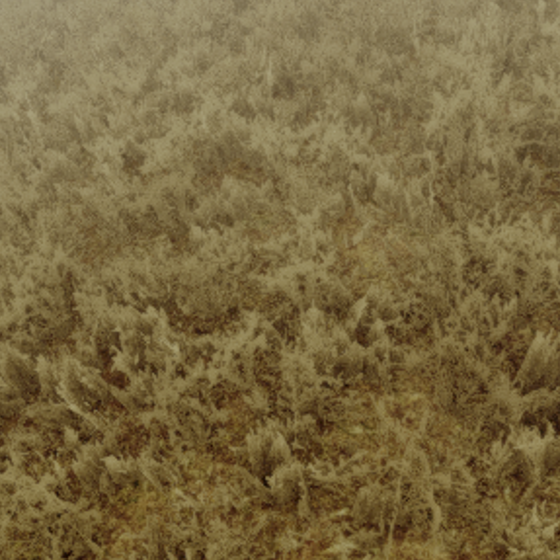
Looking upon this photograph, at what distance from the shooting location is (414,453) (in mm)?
2700

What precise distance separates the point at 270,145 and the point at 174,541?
8.76ft

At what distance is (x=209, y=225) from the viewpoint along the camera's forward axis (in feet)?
14.3

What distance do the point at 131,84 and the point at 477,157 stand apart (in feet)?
8.60

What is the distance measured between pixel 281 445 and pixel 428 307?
113cm

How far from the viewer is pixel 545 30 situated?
4.63 meters

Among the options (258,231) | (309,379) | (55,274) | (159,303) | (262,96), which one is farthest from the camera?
(262,96)

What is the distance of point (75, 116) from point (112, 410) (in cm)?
275

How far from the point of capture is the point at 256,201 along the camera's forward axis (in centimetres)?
445

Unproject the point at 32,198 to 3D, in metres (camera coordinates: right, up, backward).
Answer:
(-1.73, 0.57, -4.16)

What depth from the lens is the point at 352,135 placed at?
4.38 metres

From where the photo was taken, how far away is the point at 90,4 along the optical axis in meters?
5.98

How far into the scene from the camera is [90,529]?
285 cm

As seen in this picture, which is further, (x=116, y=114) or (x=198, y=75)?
(x=198, y=75)

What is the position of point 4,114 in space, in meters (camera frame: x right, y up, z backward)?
(-2.46, 1.47, -5.31)

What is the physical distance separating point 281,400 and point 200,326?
948mm

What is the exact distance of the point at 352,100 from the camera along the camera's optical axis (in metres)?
4.59

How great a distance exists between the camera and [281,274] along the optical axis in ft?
11.7

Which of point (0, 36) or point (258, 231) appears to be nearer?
point (258, 231)

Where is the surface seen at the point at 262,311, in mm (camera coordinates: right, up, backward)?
(-130, -200, -3897)

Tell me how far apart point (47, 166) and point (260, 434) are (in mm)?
3161

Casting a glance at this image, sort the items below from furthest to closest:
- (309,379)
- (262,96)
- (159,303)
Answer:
1. (262,96)
2. (159,303)
3. (309,379)

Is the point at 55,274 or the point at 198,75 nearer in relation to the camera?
the point at 55,274
